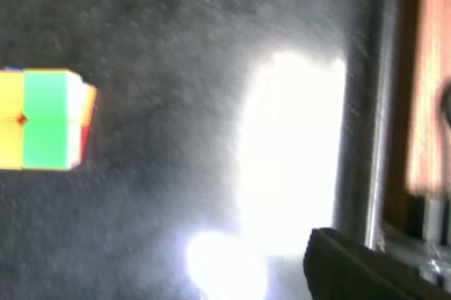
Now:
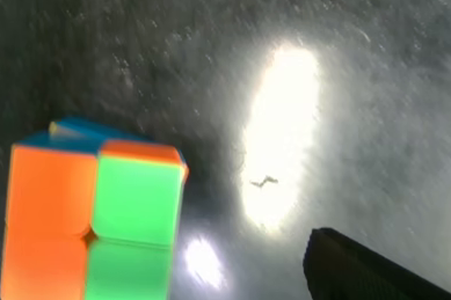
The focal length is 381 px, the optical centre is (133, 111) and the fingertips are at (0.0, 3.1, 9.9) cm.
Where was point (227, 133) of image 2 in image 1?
[125, 72]
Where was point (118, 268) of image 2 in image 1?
[39, 135]
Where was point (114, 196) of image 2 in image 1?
[32, 93]
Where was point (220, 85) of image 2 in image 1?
[116, 41]
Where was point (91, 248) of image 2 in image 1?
[23, 126]
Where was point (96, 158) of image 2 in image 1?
[22, 72]
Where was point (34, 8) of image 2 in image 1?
out of view
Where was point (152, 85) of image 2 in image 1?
[73, 46]
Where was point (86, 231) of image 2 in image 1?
[19, 115]
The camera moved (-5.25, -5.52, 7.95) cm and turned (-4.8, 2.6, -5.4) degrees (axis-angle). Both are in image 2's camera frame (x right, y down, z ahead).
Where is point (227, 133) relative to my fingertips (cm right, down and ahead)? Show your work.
Match in image 1: (125, 72)
Lens distortion: small
With the camera's turn undone = (125, 72) rotated by (4.8, -2.6, 5.4) degrees = (113, 38)
Parallax in x = 113 - 227 = -114 px
Pixels from centre = 113 - 133 = -20 px
Depth = (focal length * move right - pixels from centre * move ahead) / parallax = (381 * (-5.25) - (-20) * 7.95) / (-114) = (-2000.25 - (-159)) / (-114) = -1841.25 / (-114) = 16.2 cm
Right of the camera = (x - centre x) * depth / focal length = (227 - 133) * 16.2 / 381 = 4.0 cm
Down from the camera = (y - centre y) * depth / focal length = (133 - 111) * 16.2 / 381 = 0.9 cm
From the fingertips = (right, down, depth) - fingertips = (4.0, 0.9, 16.2) - (0.0, 3.1, 9.9) = (4.0, -2.2, 6.3) cm
Between the fingers? no
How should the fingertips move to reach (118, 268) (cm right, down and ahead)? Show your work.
Match in image 1: (39, 135)
Lens distortion: small
With the camera's turn undone = (39, 135) rotated by (4.8, -2.6, 5.4) degrees = (20, 93)
Parallax in y = 93 - 268 = -175 px
Pixels from centre = 93 - 111 = -18 px
Depth = (focal length * move down - pixels from centre * move ahead) / parallax = (381 * (-5.52) - (-18) * 7.95) / (-175) = (-2103.12 - (-143.1)) / (-175) = -1960.02 / (-175) = 11.2 cm
Right of the camera = (x - centre x) * depth / focal length = (118 - 133) * 11.2 / 381 = -0.4 cm
Down from the camera = (y - centre y) * depth / focal length = (268 - 111) * 11.2 / 381 = 4.6 cm
From the fingertips = (right, down, depth) - fingertips = (-0.4, 4.6, 11.2) - (0.0, 3.1, 9.9) = (-0.4, 1.5, 1.3) cm
Between the fingers? no
